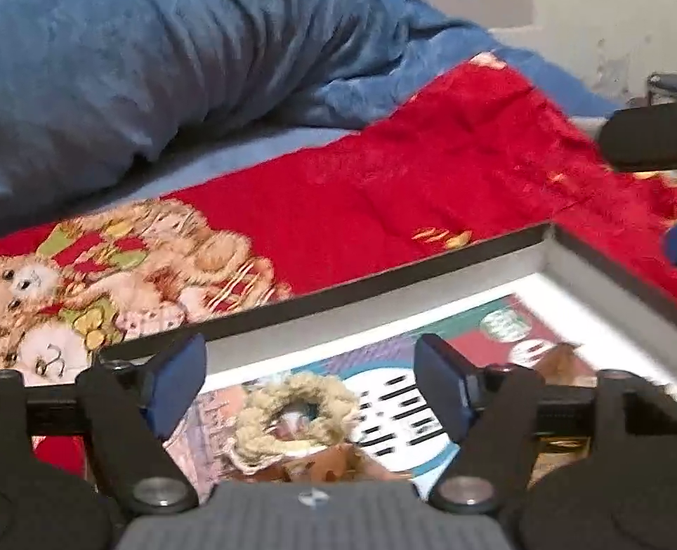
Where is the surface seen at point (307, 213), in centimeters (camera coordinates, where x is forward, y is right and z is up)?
(50.0, -2.9, 5.9)

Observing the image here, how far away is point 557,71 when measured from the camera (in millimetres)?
704

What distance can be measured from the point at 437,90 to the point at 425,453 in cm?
53.9

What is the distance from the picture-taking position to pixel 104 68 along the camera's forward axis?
0.510m

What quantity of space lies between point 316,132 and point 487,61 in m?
0.273

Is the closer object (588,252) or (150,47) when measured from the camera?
(588,252)

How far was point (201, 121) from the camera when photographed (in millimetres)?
698

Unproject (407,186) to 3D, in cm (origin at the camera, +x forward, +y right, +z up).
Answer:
(51.8, 7.0, 8.8)

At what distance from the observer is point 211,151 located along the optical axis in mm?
716

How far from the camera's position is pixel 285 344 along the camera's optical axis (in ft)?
1.034

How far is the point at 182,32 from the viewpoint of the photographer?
55.7cm

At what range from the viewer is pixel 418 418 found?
0.879 ft

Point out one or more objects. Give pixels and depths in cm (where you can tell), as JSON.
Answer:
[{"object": "rolled blue duvet", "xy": [41, 83], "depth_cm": 47.1}, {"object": "shallow box", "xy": [638, 308], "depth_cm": 28.9}, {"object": "cream knitted ring", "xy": [298, 414]}, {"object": "red blanket", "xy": [392, 189], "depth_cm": 51.9}]

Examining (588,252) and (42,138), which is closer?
(588,252)

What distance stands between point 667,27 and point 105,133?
1.688 metres

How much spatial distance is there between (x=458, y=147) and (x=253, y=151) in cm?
28.1

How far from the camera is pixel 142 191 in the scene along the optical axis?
62.5cm

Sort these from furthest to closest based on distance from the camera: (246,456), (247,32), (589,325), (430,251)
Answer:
(247,32)
(430,251)
(589,325)
(246,456)
